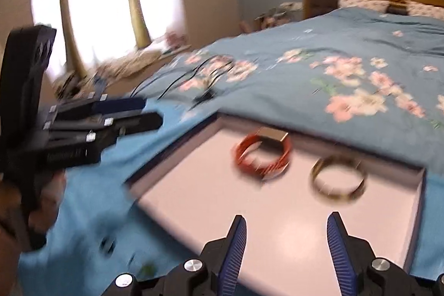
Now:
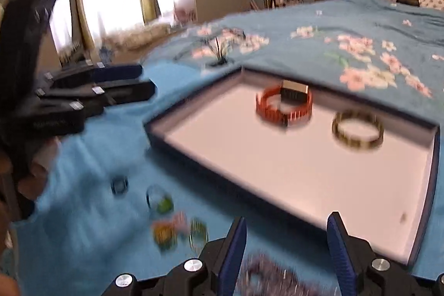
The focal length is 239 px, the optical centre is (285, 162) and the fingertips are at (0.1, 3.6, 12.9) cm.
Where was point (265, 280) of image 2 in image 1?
out of view
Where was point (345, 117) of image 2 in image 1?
[325, 163]
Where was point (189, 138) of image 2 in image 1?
[167, 198]
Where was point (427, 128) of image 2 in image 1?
[414, 170]
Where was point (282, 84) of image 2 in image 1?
[259, 131]
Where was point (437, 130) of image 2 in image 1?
[424, 171]
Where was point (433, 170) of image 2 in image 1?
[418, 219]
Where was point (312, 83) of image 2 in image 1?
[290, 128]
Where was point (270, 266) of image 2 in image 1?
out of view
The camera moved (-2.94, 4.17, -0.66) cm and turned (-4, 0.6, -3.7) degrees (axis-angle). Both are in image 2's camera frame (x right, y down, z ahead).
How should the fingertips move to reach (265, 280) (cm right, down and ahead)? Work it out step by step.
Same point in image 1: out of view, so can't triangulate
Estimated depth ≈ 15.1 cm
Right of the camera ≈ -1.4 cm
Down from the camera ≈ 8.2 cm
From the fingertips = (right, down, depth) − fingertips = (-1.4, 8.2, 15.1) − (0.1, 3.6, 12.9) = (-1.5, 4.6, 2.2) cm
Would the fingertips close on that exact spot? no
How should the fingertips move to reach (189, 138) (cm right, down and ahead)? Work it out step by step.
Same point in image 1: (167, 198)
Lens distortion: too large to triangulate
Estimated depth ≈ 26.8 cm
Right of the camera ≈ -11.4 cm
Down from the camera ≈ -2.9 cm
From the fingertips = (right, down, depth) − fingertips = (-11.4, -2.9, 26.8) − (0.1, 3.6, 12.9) = (-11.5, -6.5, 13.9) cm
Would the fingertips close on that exact spot? no
